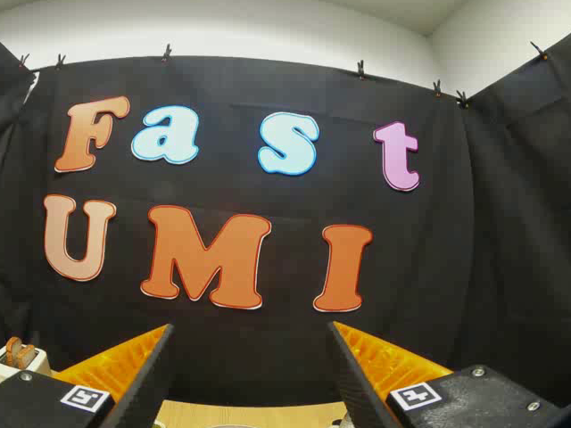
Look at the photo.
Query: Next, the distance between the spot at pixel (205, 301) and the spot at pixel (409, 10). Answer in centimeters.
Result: 223.2 cm
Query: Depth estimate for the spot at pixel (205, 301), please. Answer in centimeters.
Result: 76.4 cm
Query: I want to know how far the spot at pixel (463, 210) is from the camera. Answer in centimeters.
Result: 89.5 cm
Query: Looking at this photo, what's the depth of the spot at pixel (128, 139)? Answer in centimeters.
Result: 81.0 cm
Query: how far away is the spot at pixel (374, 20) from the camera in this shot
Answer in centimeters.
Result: 149.7 cm
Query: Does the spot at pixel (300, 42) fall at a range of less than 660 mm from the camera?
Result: No
